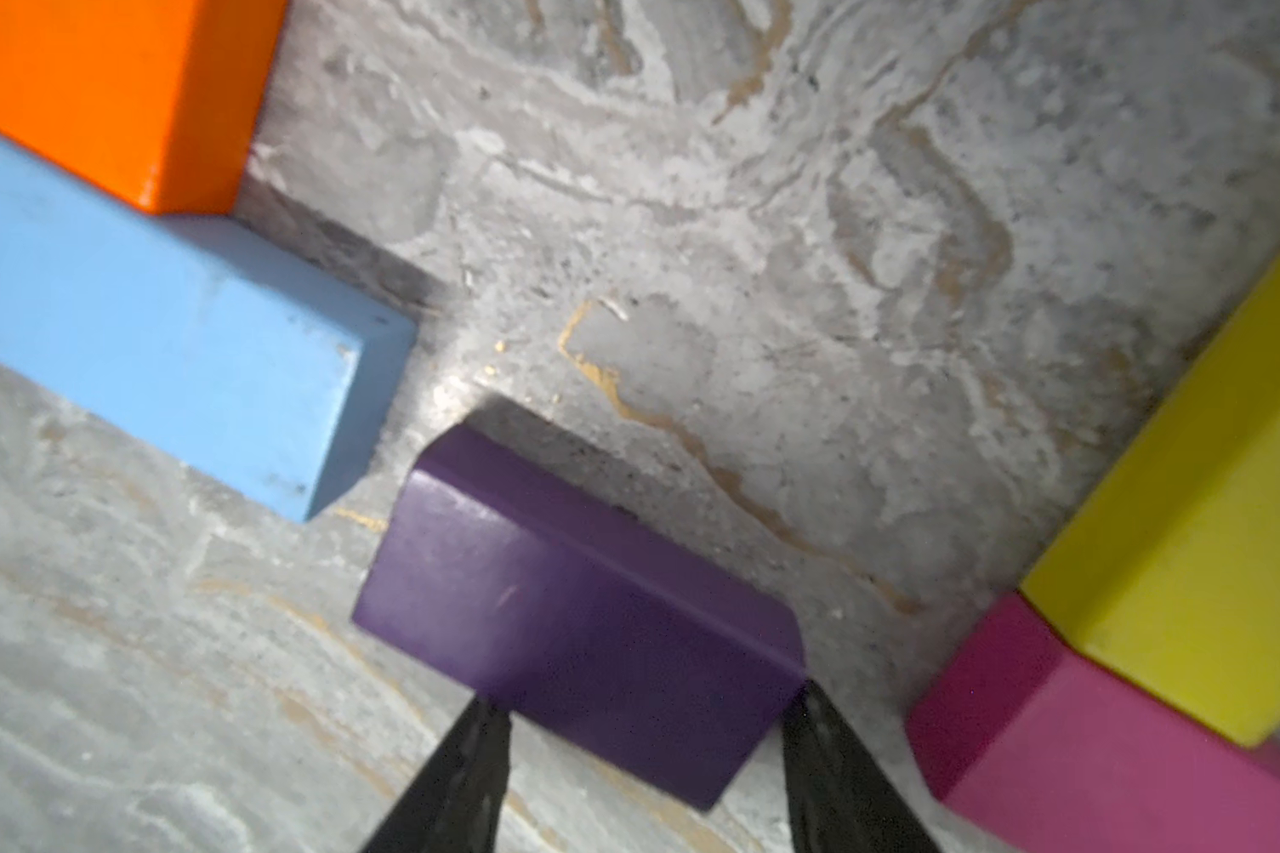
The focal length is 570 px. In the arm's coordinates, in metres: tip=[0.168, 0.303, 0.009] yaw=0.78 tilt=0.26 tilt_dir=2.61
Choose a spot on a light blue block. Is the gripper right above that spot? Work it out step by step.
Light blue block: pixel (142, 316)
Spot straight below the gripper: (658, 718)
Offset right in the picture ≈ -0.068 m
Offset up in the picture ≈ 0.063 m
Picture right, in the arm's axes = (cos(yaw), sin(yaw)) = (cos(0.78), sin(0.78)) = (0.711, 0.703)
Picture up, in the arm's axes = (-sin(yaw), cos(yaw)) = (-0.703, 0.711)
Move = offset right × picture right + offset up × picture up = -0.068 × (0.711, 0.703) + 0.063 × (-0.703, 0.711) = (-0.093, -0.003) m
Target = tip + move = (0.168, 0.303) + (-0.093, -0.003) = (0.075, 0.300) m
Length of the move = √((-0.093)² + (-0.003)²) = 0.093 m
Lined up (within 0.02 m)? 0.093 ≥ 0.02, so no
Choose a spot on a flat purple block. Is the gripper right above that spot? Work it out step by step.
Flat purple block: pixel (574, 624)
Spot straight below the gripper: (658, 718)
Offset right in the picture ≈ -0.011 m
Offset up in the picture ≈ 0.023 m
Picture right, in the arm's axes = (cos(yaw), sin(yaw)) = (cos(0.78), sin(0.78)) = (0.711, 0.703)
Picture up, in the arm's axes = (-sin(yaw), cos(yaw)) = (-0.703, 0.711)
Move = offset right × picture right + offset up × picture up = -0.011 × (0.711, 0.703) + 0.023 × (-0.703, 0.711) = (-0.024, 0.009) m
Target = tip + move = (0.168, 0.303) + (-0.024, 0.009) = (0.144, 0.312) m
Length of the move = √((-0.024)² + 0.009²) = 0.026 m
Lined up (within 0.02 m)? 0.026 ≥ 0.02, so no
